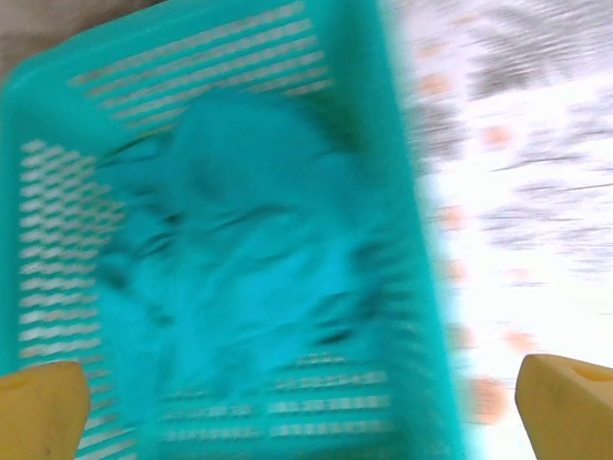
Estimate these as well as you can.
Comparing how far the crumpled teal t-shirt at column 244, row 274 and the surface at column 105, row 258 are from the camera, the farther is the surface at column 105, row 258.
The distance between the lens and the surface at column 0, row 296 is 253 millimetres.
Measured from the camera, the surface at column 282, row 241 is 269 millimetres away.
In this image, the depth of the surface at column 330, row 207 is roughly 268 millimetres.
